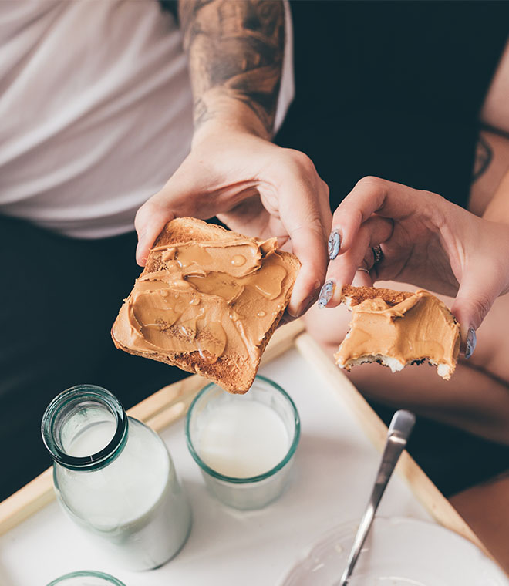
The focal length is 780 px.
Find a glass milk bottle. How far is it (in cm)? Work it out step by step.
Location: (116, 477)
Edges: (62, 392), (166, 560)
Apparent size = √((166 − 62)² + (560 − 392)²) = 198 px
Physical size ≈ 12.5 cm
Depth = focal length × physical size / apparent size = 780 × 12.5 / 198 = 49.2 cm
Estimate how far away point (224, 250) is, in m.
0.515
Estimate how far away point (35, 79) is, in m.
0.685
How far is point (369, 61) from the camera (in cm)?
69.0
